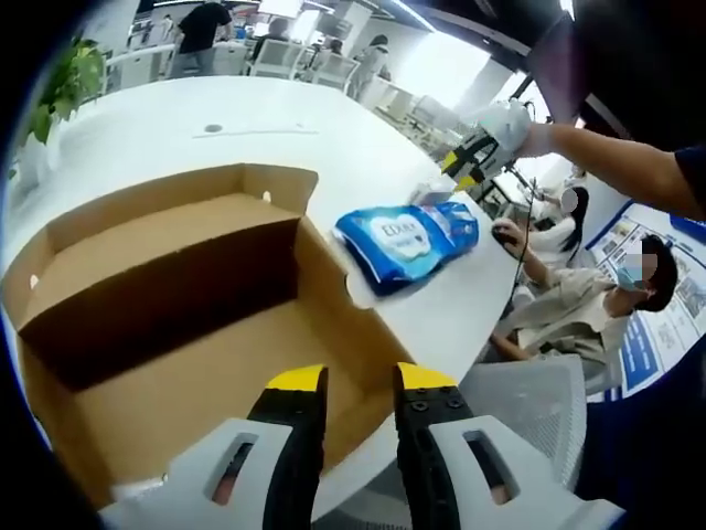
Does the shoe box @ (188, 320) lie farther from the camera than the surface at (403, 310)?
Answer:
no
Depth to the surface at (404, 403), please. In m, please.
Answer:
about 0.069 m
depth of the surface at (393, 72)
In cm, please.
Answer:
about 346.5 cm
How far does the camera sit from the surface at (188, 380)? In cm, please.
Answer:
about 13.4 cm
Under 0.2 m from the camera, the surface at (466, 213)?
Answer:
no
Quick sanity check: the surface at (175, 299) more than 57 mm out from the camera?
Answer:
yes
